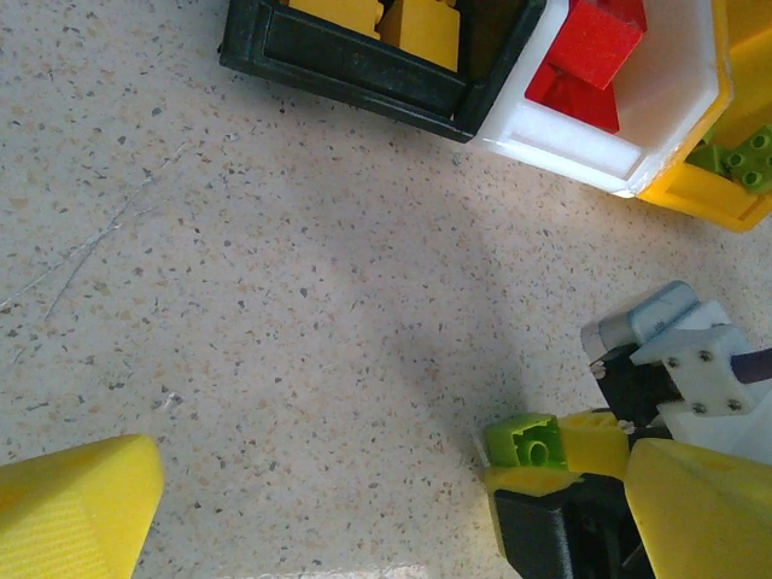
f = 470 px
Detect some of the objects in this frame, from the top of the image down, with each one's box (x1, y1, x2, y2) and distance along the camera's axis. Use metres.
- yellow block: [378, 0, 461, 71]; 0.221 m
- red block: [545, 0, 647, 89]; 0.242 m
- black plastic bin: [220, 0, 546, 142]; 0.180 m
- yellow block: [639, 0, 772, 232]; 0.344 m
- white plastic bin: [473, 0, 719, 197]; 0.262 m
- red block: [525, 62, 557, 103]; 0.253 m
- red block: [542, 75, 619, 134]; 0.261 m

